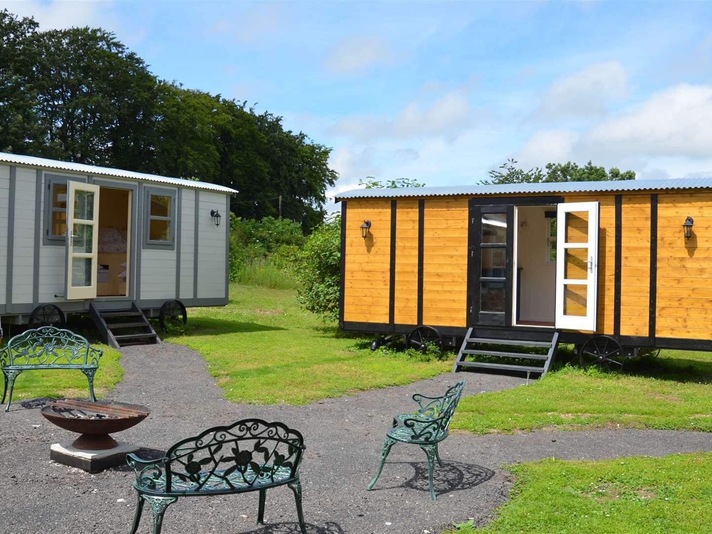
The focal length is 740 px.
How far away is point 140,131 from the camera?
3242cm

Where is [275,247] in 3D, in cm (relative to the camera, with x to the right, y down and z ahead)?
(-340, -81, 3138)

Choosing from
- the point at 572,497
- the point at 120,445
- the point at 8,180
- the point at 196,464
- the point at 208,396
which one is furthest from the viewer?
the point at 8,180

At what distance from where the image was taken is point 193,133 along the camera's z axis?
34912 mm

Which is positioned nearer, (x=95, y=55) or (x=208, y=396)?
(x=208, y=396)

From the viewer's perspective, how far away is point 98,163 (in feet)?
102

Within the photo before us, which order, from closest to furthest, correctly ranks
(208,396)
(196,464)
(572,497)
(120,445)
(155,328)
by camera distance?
(196,464)
(572,497)
(120,445)
(208,396)
(155,328)

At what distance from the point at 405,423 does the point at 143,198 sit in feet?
31.9

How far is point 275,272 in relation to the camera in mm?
26078

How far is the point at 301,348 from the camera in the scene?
1286 cm

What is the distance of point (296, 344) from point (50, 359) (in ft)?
14.6

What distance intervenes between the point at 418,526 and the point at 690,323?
274 inches

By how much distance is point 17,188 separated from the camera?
1182 cm

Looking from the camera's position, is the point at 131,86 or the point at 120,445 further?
the point at 131,86

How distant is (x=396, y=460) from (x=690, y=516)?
2.27m

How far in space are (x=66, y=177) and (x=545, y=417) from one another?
8.96 metres

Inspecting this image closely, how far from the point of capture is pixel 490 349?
494 inches

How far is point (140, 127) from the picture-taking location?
32.6m

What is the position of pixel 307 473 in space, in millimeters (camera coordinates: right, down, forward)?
(-369, 1565, 5609)

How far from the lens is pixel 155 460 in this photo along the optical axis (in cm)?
400

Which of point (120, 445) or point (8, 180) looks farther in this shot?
point (8, 180)

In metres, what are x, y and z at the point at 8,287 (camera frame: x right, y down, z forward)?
(-5.53, 0.33, 11.72)

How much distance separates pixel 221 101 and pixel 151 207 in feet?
93.1
